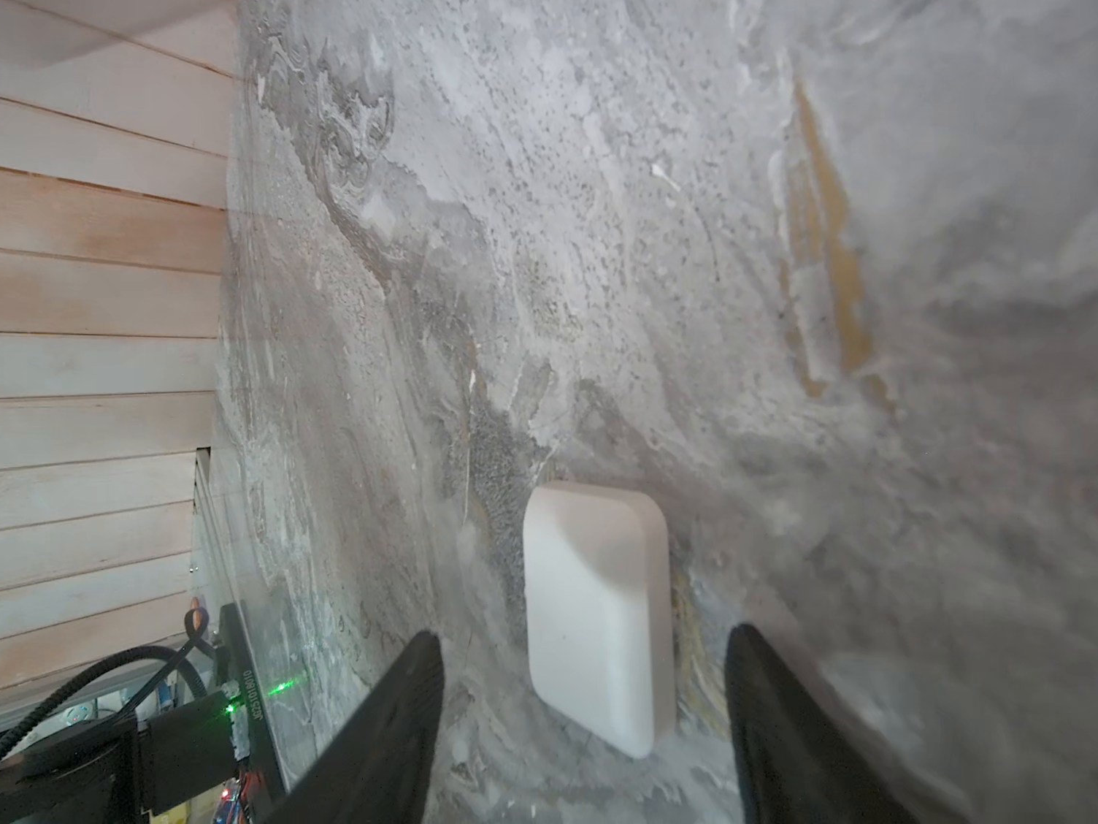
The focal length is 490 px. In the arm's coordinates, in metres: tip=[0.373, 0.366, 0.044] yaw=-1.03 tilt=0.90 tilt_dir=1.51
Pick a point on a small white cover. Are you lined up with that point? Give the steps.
Small white cover: at (593, 602)
Where the gripper would land, going straight down: (630, 625)
Error right in the image ≈ -0.010 m
Error up in the image ≈ 0.003 m
Image right, in the arm's axes = (cos(yaw), sin(yaw)) = (cos(-1.03), sin(-1.03)) = (0.515, -0.857)
Image up, in the arm's axes = (-sin(yaw), cos(yaw)) = (0.857, 0.515)
Move = error right × image right + error up × image up = -0.010 × (0.515, -0.857) + 0.003 × (0.857, 0.515) = (-0.003, 0.010) m
Target = tip + move = (0.373, 0.366) + (-0.003, 0.010) = (0.370, 0.376) m
Distance to move = √((-0.003)² + 0.010²) = 0.010 m
Lined up (within 0.02 m)? 0.010 < 0.02, so yes
